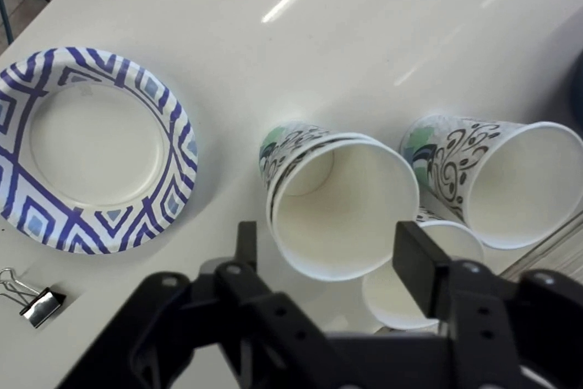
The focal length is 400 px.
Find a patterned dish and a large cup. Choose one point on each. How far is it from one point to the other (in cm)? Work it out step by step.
Patterned dish: at (77, 228), depth ≈ 31.3 cm
Large cup: at (339, 180), depth ≈ 33.3 cm
Offset across the image ≈ 21.0 cm
Depth offset = 33.3 − 31.3 = 2.0 cm
Straight-line distance = √(offset across the image² + depth offset²) = √(21.0² + 2.0²) = 21.1 cm
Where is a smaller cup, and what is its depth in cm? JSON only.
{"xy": [391, 304], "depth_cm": 29.9}
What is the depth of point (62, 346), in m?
0.380
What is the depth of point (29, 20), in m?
1.043
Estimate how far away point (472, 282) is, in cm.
11.4
